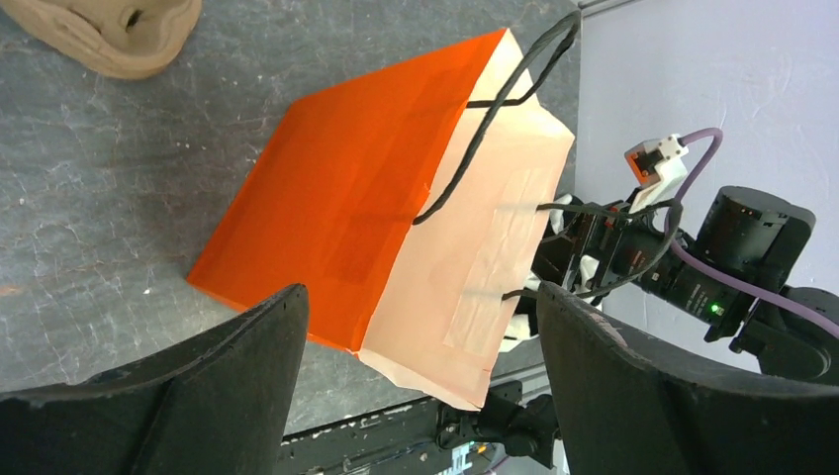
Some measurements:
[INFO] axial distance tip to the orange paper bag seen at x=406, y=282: 4.4 inches
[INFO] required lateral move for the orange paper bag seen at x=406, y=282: left
